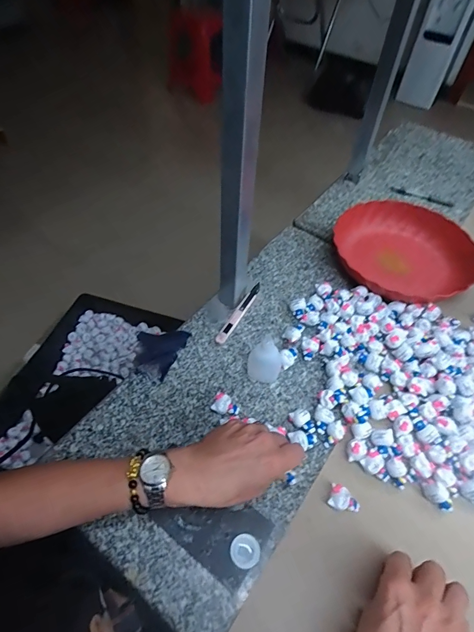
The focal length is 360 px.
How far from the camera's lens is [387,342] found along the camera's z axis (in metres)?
0.534

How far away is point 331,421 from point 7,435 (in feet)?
2.275

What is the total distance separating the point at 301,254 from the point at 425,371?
29.1 cm

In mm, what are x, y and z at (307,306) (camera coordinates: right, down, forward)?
(113, -15, 573)

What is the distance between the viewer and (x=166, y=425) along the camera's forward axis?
1.523ft

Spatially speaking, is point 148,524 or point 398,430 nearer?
point 148,524

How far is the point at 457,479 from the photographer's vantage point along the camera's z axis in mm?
425

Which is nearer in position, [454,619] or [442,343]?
[454,619]

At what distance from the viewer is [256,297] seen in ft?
1.951

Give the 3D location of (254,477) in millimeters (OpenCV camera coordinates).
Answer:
(17, 157, 350)

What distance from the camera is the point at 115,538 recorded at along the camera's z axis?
15.21 inches

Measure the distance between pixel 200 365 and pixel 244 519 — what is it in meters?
0.208

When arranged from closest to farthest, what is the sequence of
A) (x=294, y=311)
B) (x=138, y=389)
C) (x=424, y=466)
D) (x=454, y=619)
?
1. (x=454, y=619)
2. (x=424, y=466)
3. (x=138, y=389)
4. (x=294, y=311)

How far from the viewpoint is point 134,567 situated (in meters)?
0.372

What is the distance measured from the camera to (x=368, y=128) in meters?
0.713

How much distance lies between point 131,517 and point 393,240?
62.5 centimetres

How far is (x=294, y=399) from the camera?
1.618 ft

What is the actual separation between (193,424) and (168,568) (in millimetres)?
154

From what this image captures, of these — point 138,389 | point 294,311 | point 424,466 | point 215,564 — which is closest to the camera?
point 215,564

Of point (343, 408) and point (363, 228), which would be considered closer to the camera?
point (343, 408)

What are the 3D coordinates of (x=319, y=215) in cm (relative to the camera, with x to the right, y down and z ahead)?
(17.0, -20.7, 73.4)

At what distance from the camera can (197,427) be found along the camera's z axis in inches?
18.29

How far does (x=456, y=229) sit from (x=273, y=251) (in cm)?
33.1
